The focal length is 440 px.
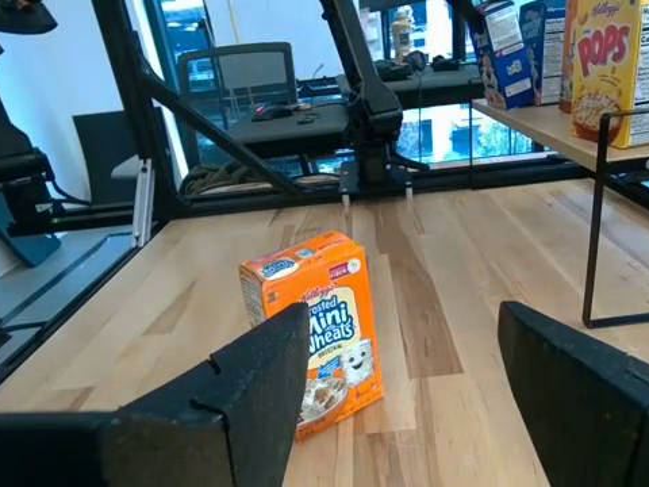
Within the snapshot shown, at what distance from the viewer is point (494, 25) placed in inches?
20.20

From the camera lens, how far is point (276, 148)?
3.672 ft

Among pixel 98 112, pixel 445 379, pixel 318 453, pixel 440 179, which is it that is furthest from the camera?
pixel 98 112

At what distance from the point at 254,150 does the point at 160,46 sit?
9.188ft

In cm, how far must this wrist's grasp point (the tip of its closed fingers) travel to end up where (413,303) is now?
34.1

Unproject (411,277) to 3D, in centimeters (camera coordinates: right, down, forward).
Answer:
(9.9, 3.9, 48.6)

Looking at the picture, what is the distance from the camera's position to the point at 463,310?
16.26 inches

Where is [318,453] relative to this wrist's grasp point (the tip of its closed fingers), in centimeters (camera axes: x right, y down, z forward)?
(-2.5, 12.1, 18.4)

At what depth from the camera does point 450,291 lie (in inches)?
17.60

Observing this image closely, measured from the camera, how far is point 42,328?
1.611 ft

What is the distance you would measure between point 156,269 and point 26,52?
3.494 metres

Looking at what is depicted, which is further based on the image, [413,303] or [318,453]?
[413,303]

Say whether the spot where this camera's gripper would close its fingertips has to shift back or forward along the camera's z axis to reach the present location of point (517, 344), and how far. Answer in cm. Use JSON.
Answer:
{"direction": "back", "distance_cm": 1.8}

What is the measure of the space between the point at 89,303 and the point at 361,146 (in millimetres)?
447

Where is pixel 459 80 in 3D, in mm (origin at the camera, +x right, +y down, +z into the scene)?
(354, -427, 1120)

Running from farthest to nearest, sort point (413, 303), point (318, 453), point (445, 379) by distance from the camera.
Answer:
point (413, 303), point (445, 379), point (318, 453)

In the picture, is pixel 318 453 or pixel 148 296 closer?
pixel 318 453

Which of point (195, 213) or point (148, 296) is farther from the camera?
point (195, 213)

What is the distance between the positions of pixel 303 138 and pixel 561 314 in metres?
0.837

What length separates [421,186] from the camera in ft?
2.448

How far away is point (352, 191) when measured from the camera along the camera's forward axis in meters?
0.738

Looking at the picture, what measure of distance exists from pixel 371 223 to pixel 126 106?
42.5cm

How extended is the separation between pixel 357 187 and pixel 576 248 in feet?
1.208

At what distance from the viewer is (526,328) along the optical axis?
85 millimetres

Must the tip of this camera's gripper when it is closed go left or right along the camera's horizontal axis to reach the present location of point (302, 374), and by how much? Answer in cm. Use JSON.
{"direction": "left", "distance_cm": 2.6}

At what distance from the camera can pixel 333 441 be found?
29.8cm

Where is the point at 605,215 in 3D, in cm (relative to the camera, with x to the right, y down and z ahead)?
(38.4, -3.8, 56.3)
